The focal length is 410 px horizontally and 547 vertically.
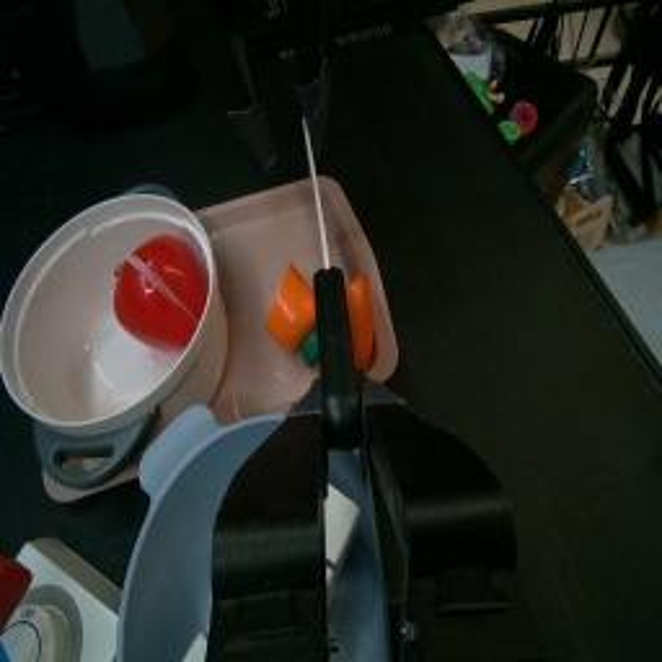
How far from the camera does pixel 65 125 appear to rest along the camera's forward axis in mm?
366

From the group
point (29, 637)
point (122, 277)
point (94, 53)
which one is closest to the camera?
point (29, 637)

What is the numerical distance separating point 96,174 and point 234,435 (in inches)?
10.11

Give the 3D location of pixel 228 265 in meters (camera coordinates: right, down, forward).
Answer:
(-0.077, -0.039, 0.302)

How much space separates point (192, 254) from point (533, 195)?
26.3cm

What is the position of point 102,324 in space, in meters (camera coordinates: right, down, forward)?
(-0.151, -0.005, 0.264)

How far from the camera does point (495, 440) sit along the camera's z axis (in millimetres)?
231

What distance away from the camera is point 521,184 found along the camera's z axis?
32.7cm

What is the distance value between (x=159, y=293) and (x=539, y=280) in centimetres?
24.8

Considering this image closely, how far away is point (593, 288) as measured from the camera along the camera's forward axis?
28.5 cm

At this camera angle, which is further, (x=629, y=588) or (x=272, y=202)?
(x=272, y=202)

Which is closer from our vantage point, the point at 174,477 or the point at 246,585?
the point at 246,585

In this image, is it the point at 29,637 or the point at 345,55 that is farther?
the point at 345,55

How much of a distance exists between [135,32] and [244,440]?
36.9cm

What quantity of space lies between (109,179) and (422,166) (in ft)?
0.858

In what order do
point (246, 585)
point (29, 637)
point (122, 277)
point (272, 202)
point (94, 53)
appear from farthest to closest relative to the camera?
point (94, 53) > point (272, 202) > point (122, 277) > point (29, 637) > point (246, 585)

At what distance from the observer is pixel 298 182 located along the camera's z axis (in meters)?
0.321

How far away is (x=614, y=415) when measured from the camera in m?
0.236

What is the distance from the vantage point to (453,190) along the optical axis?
1.043 feet

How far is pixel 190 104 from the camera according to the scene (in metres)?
0.376

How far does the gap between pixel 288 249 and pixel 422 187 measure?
11.3cm

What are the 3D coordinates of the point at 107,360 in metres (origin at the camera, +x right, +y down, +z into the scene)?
(-0.144, 0.013, 0.258)

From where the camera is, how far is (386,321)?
26.7 centimetres
